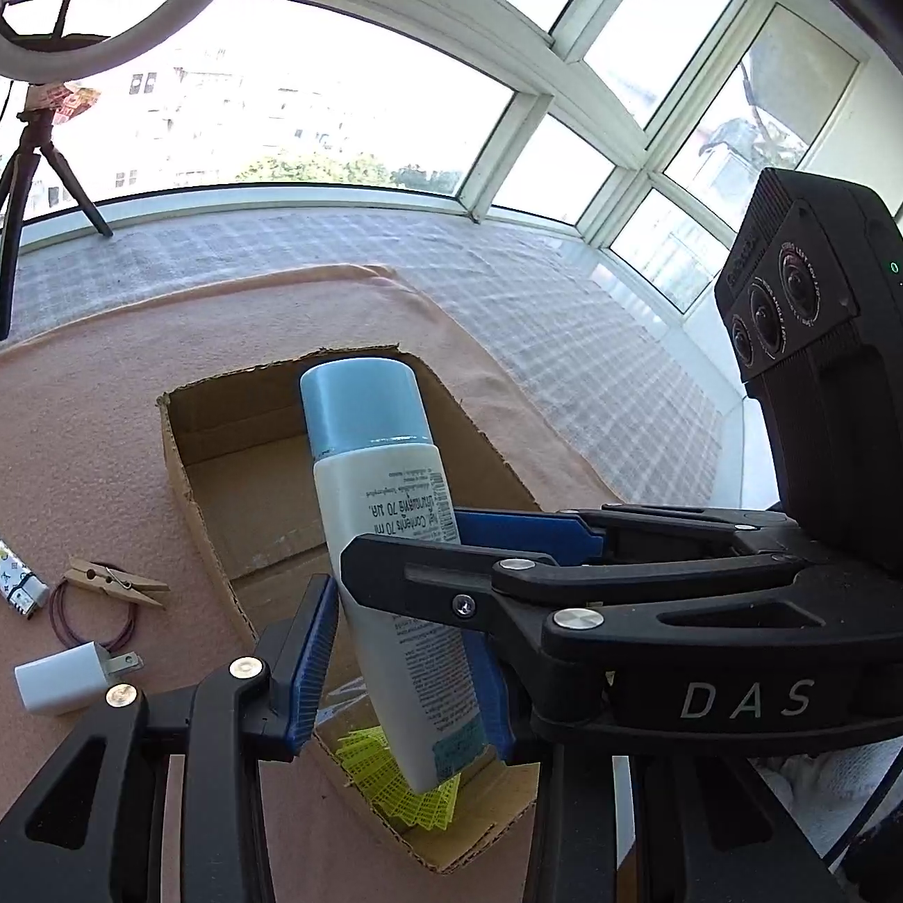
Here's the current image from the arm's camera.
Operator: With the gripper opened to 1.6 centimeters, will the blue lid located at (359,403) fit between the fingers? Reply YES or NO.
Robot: NO
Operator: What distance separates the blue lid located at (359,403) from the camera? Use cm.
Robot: Around 12.4 centimeters
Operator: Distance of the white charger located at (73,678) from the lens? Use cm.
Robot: Around 12.7 centimeters
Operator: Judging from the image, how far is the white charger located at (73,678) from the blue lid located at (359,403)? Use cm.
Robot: Around 16.6 centimeters
